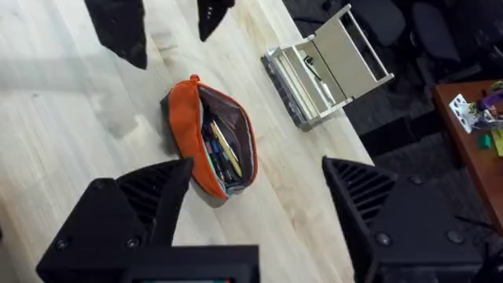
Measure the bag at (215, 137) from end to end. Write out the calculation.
Real size: about 21.7 cm
Endpoints: (184, 81), (244, 189)
Size in the image = sqrt((244 - 184)^2 + (189 - 81)^2) = 124 px
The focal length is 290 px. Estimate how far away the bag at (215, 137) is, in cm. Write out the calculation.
Depth = focal length * real size / size in the image = 290 * 21.7 / 124 = 50.8 cm
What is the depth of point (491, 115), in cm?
128.9
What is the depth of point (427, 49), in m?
2.13
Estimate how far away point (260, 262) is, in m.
0.53
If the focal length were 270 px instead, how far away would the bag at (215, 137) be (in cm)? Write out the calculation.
Depth = focal length * real size / size in the image = 270 * 21.7 / 124 = 47.2 cm
